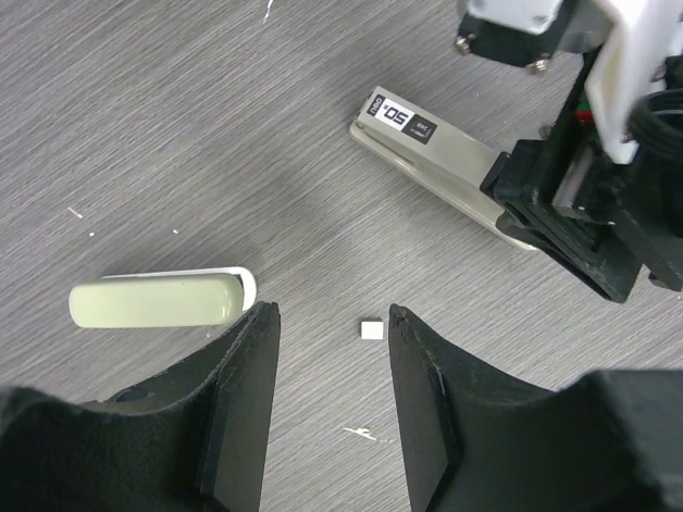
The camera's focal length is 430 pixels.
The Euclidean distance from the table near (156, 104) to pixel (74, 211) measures 8.9 cm.
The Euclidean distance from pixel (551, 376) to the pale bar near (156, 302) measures 26.4 cm.
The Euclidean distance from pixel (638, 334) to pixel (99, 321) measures 35.3 cm.
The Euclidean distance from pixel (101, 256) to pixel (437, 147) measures 22.7 cm.
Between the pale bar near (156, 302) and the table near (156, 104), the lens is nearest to the pale bar.
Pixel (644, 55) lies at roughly 11.7 cm from the camera.
